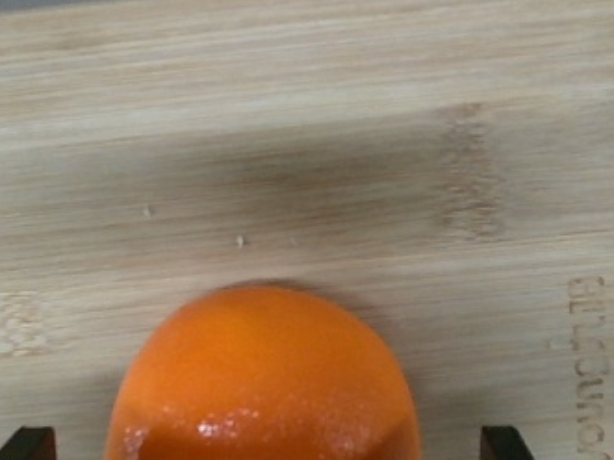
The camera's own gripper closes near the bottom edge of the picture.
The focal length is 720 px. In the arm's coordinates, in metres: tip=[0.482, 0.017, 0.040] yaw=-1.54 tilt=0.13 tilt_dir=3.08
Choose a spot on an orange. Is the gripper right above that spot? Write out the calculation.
Orange: at (262, 446)
Spot straight below the gripper: (270, 442)
Offset right in the picture ≈ -0.001 m
Offset up in the picture ≈ 0.009 m
Picture right, in the arm's axes = (cos(yaw), sin(yaw)) = (cos(-1.54), sin(-1.54)) = (0.031, -1.000)
Picture up, in the arm's axes = (-sin(yaw), cos(yaw)) = (1.000, 0.031)
Move = offset right × picture right + offset up × picture up = -0.001 × (0.031, -1.000) + 0.009 × (1.000, 0.031) = (0.009, 0.001) m
New position = tip + move = (0.482, 0.017) + (0.009, 0.001) = (0.491, 0.018) m
Distance to move = √(0.009² + 0.001²) = 0.009 m
Lined up (within 0.02 m)? 0.009 < 0.02, so yes
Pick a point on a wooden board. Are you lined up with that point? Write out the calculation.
Wooden board: at (273, 145)
Spot straight below the gripper: (270, 442)
Offset right in the picture ≈ 0.000 m
Offset up in the picture ≈ 0.062 m
Picture right, in the arm's axes = (cos(yaw), sin(yaw)) = (cos(-1.54), sin(-1.54)) = (0.031, -1.000)
Picture up, in the arm's axes = (-sin(yaw), cos(yaw)) = (1.000, 0.031)
Move = offset right × picture right + offset up × picture up = 0.000 × (0.031, -1.000) + 0.062 × (1.000, 0.031) = (0.062, 0.002) m
New position = tip + move = (0.482, 0.017) + (0.062, 0.002) = (0.544, 0.019) m
Distance to move = √(0.062² + 0.002²) = 0.062 m
Lined up (within 0.02 m)? 0.062 ≥ 0.02, so no
